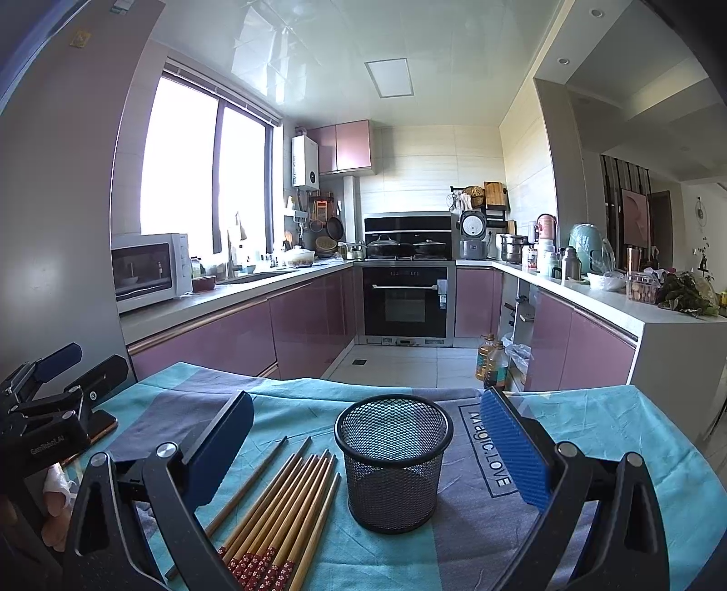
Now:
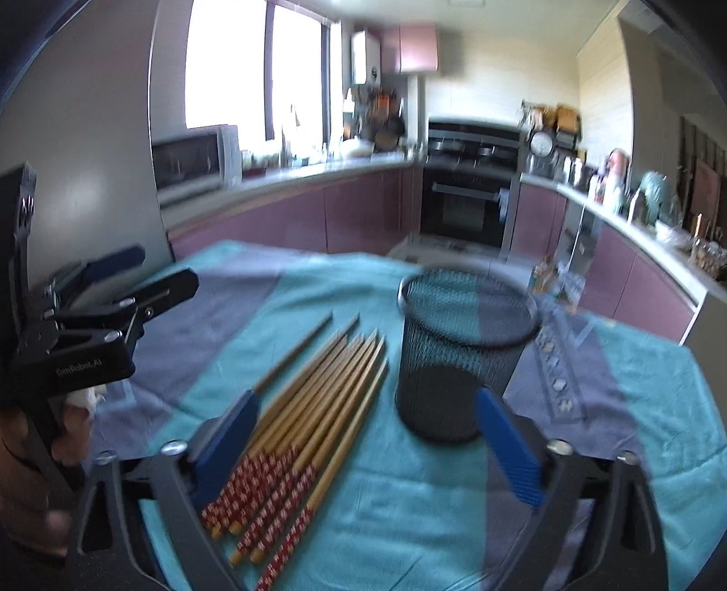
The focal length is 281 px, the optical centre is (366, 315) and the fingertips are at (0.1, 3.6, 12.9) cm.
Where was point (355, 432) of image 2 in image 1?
[319, 533]
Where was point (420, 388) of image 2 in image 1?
[367, 494]
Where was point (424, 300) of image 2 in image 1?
[356, 433]
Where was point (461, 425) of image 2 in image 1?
[408, 516]
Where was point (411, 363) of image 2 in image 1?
[354, 479]
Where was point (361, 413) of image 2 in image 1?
[321, 517]
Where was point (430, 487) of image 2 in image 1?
[389, 566]
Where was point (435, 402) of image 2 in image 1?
[380, 504]
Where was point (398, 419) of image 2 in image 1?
[353, 519]
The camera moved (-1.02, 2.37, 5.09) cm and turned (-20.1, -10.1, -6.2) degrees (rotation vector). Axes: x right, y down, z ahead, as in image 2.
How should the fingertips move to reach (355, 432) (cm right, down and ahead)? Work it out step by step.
In image 1: (319, 533)
Lens distortion: too large to triangulate
Depth: about 18.9 cm
Right of the camera: about -0.8 cm
Down from the camera: about 8.4 cm
From the fingertips = (right, down, depth) - fingertips = (-0.8, 8.4, 18.9) - (0.1, 3.6, 12.9) = (-0.9, 4.8, 6.0) cm
Between the fingers? no
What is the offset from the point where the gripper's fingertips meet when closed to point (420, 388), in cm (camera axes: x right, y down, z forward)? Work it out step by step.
In image 1: (367, 494)
Lens distortion: too large to triangulate
Depth: about 16.6 cm
Right of the camera: about 3.3 cm
Down from the camera: about 4.5 cm
From the fingertips = (right, down, depth) - fingertips = (3.3, 4.5, 16.6) - (0.1, 3.6, 12.9) = (3.2, 0.9, 3.7) cm
Between the fingers? no
